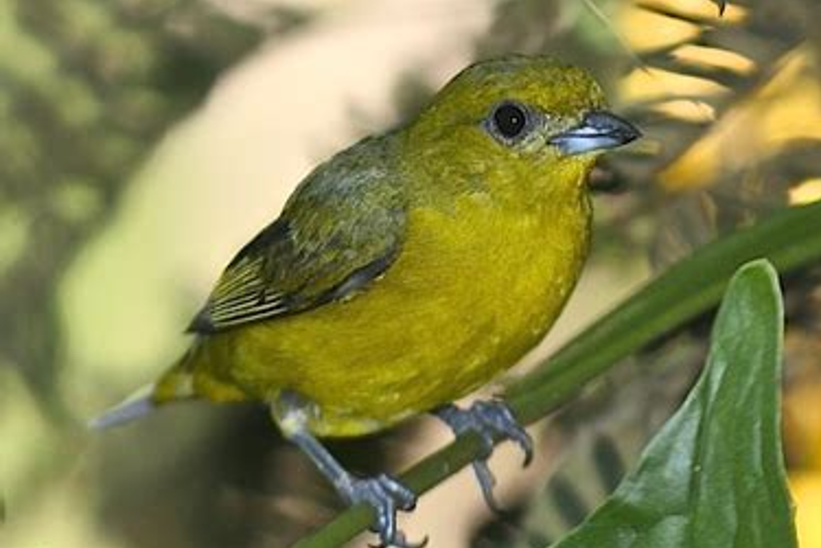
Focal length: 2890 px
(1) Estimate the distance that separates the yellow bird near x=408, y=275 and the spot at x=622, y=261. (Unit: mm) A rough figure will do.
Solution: 55 millimetres
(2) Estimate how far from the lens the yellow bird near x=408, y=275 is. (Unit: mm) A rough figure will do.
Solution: 443 millimetres
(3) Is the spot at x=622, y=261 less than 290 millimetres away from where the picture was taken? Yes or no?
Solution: No
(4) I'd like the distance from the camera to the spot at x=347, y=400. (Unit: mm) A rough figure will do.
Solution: 457 millimetres
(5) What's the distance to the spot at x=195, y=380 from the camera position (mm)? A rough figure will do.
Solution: 495 millimetres
